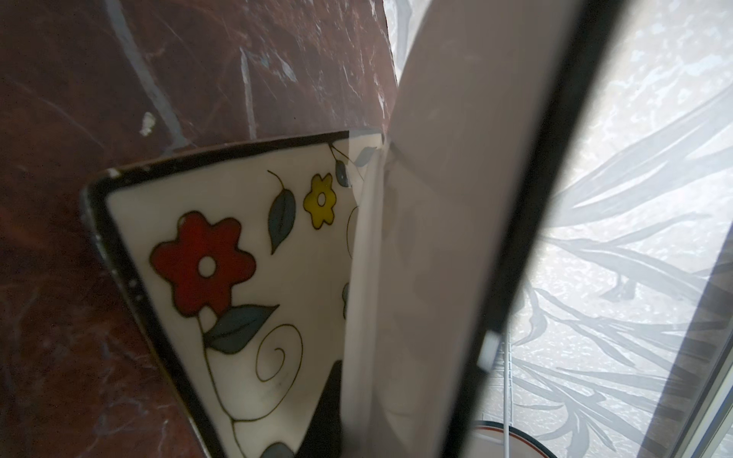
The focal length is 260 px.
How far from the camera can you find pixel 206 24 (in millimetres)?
116

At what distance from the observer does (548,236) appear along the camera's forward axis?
0.386 m

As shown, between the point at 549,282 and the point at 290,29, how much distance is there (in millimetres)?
478

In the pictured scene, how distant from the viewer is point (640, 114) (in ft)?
0.925

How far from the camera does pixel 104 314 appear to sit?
0.085 m

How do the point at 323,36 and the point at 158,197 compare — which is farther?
the point at 323,36

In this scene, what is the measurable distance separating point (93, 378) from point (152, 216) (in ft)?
0.170

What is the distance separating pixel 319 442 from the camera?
5.9 centimetres

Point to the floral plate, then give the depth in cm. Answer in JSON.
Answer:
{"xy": [238, 278], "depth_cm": 11.7}

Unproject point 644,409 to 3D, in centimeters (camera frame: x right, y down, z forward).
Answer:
(50.9, 30.9, 46.7)

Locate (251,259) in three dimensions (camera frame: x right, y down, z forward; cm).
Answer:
(-5.5, 1.4, 12.3)

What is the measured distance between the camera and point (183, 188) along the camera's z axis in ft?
0.304

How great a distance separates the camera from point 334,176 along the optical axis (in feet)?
0.588

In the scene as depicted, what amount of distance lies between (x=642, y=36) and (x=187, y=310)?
42.7 cm

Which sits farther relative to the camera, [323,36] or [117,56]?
[323,36]

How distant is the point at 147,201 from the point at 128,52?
0.053m

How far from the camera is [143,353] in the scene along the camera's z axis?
94mm

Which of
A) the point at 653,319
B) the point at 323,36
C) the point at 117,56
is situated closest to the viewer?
the point at 117,56
